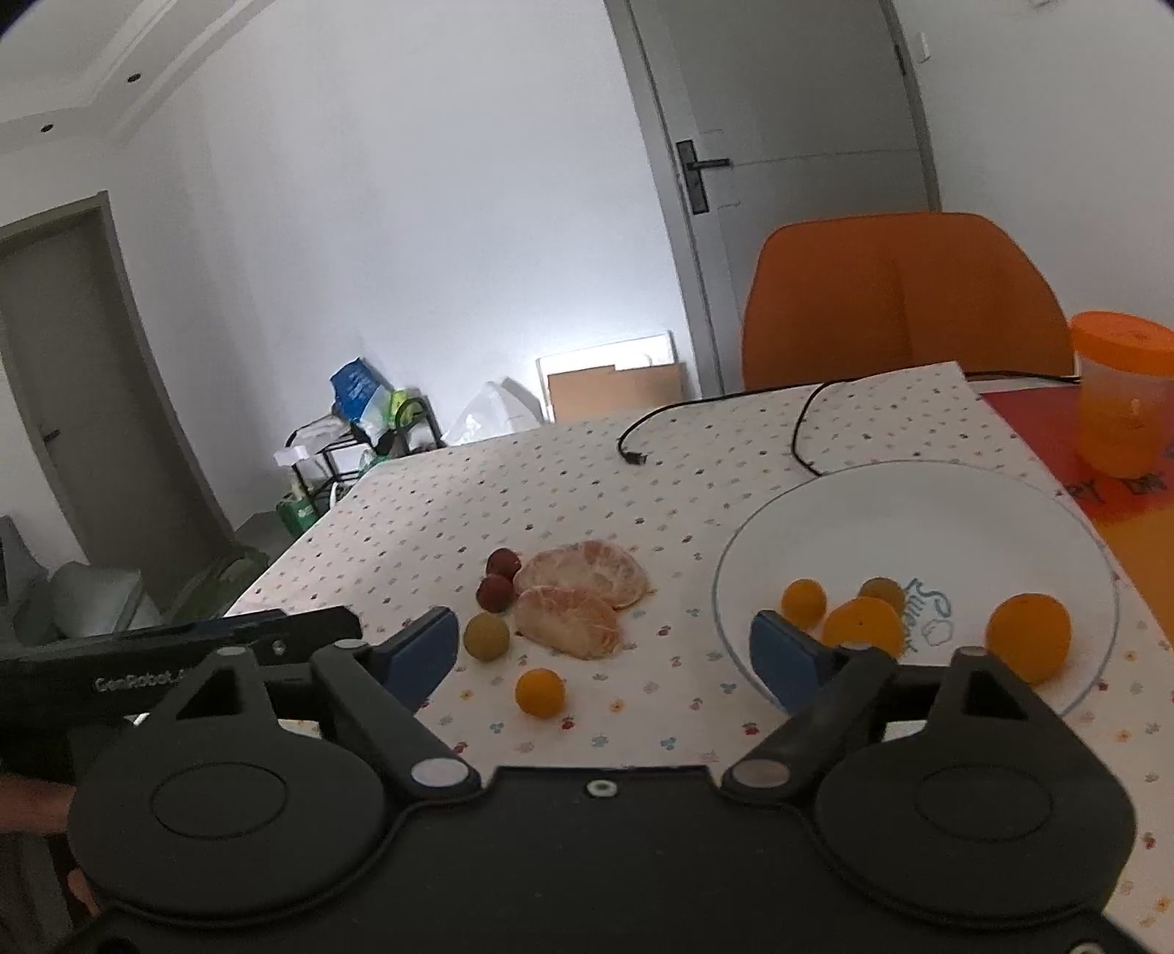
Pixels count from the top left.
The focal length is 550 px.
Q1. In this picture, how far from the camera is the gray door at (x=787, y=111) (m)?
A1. approximately 1.279 meters

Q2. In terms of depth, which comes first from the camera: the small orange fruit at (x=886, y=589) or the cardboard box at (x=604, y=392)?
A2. the small orange fruit

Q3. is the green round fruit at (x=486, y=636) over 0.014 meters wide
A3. yes

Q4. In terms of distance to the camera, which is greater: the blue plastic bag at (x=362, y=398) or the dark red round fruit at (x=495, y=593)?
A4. the blue plastic bag

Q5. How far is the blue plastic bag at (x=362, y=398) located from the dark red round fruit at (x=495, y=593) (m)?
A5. approximately 1.722 meters

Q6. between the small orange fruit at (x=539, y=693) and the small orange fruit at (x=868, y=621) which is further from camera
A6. the small orange fruit at (x=539, y=693)

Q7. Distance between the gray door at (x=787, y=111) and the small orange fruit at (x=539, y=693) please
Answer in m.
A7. approximately 1.683 meters

